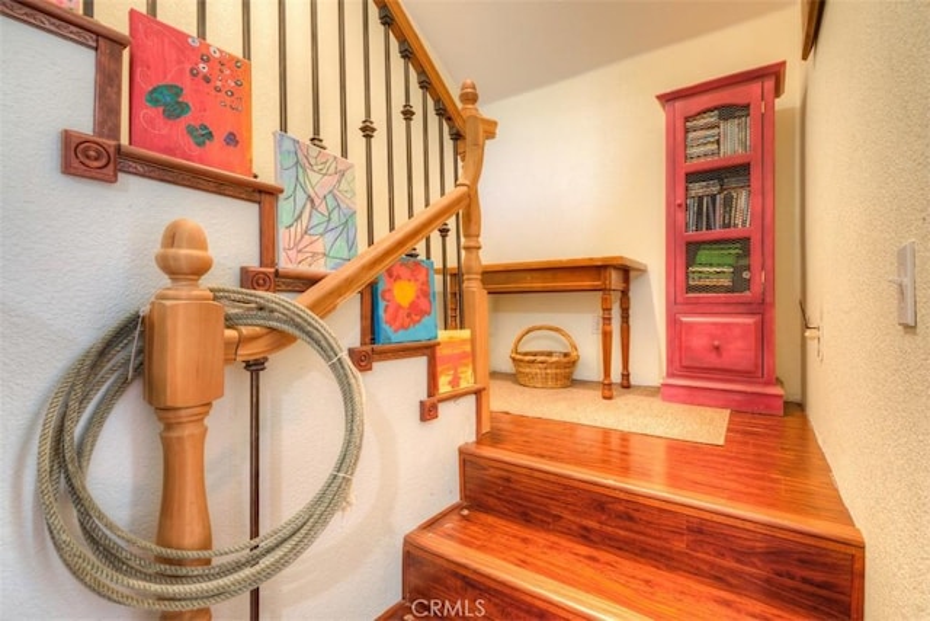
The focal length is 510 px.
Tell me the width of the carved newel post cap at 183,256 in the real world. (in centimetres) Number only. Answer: 7.5
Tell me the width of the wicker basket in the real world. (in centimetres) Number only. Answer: 30.8
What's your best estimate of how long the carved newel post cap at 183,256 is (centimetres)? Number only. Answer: 10.7
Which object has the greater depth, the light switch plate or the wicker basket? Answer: wicker basket
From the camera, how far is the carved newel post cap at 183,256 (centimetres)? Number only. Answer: 70.1
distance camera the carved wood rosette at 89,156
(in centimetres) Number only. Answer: 70.1
